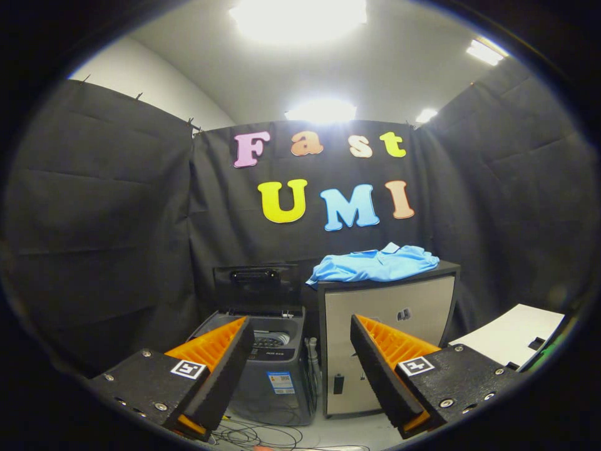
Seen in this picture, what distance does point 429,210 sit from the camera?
4.031ft

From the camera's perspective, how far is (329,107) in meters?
2.445

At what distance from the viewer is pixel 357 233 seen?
1.252 meters

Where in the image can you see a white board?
[515,338]

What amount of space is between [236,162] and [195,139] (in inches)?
15.04

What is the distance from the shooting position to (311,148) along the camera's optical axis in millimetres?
1374

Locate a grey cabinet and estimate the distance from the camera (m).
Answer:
[418, 303], 0.428 m

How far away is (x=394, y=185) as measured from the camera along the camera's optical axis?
128.3 cm

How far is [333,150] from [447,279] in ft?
4.068

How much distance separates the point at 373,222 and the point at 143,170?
4.507 feet

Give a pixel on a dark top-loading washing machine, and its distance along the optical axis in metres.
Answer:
(267, 370), 0.364 metres

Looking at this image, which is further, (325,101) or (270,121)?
(325,101)

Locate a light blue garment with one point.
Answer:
(375, 264)

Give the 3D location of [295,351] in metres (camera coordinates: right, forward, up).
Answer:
(-0.015, 0.426, -0.362)

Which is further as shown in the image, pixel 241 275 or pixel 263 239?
pixel 263 239

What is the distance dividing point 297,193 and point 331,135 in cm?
58.9

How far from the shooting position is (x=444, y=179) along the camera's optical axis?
3.634 feet

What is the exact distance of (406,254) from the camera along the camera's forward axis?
21.06 inches

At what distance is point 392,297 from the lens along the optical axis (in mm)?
437

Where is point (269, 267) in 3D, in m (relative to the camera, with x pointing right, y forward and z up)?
(-0.117, 0.752, -0.182)

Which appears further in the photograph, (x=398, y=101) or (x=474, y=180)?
(x=398, y=101)

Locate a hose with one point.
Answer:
[312, 360]
